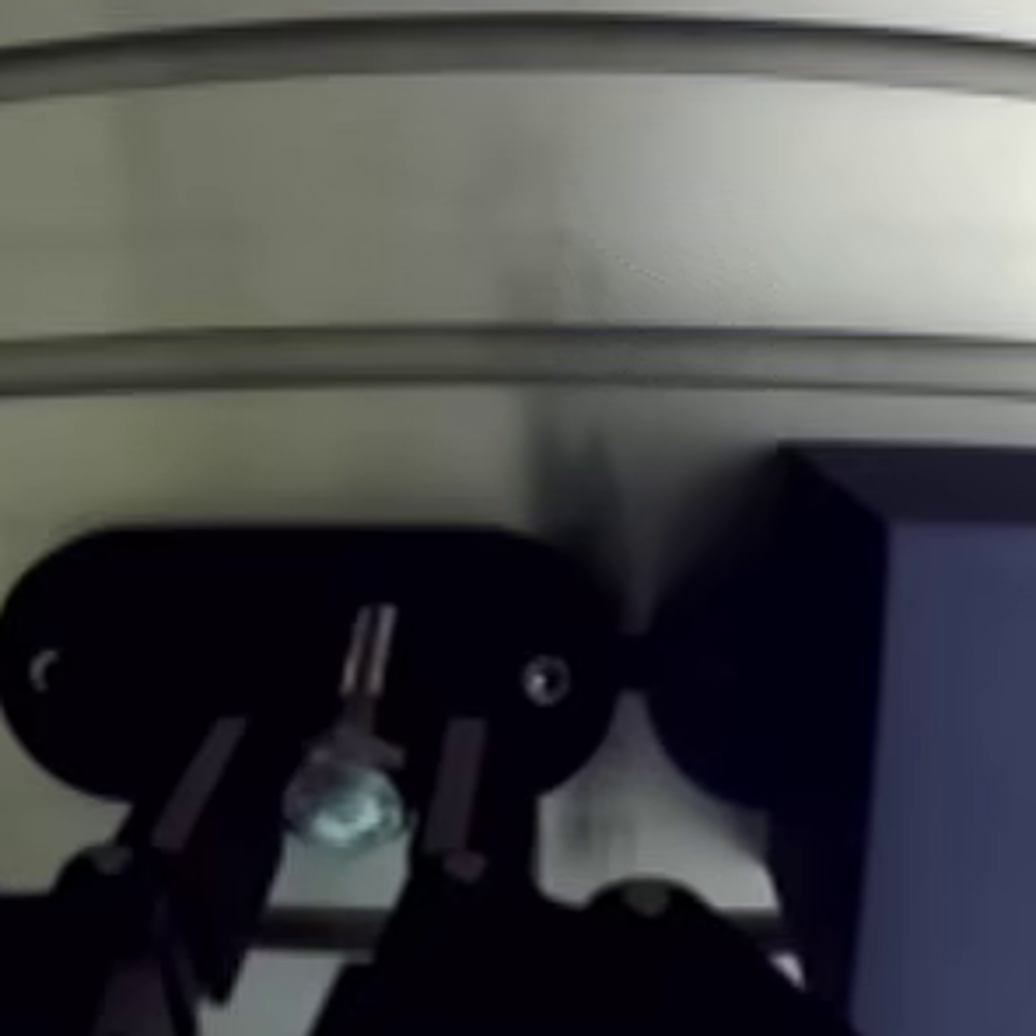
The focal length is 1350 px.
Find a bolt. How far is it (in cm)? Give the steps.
Position in the image: (344, 803)
Opposite edges: (332, 847), (363, 761)
Span in the image = sqrt((363 - 332)^2 + (847 - 761)^2) = 91 px
True span: about 1.2 cm
Depth = focal length * true span / span in the image = 1350 * 1.2 / 91 = 17.8 cm
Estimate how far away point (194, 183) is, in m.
0.198
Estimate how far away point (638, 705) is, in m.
0.223
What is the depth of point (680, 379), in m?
0.214
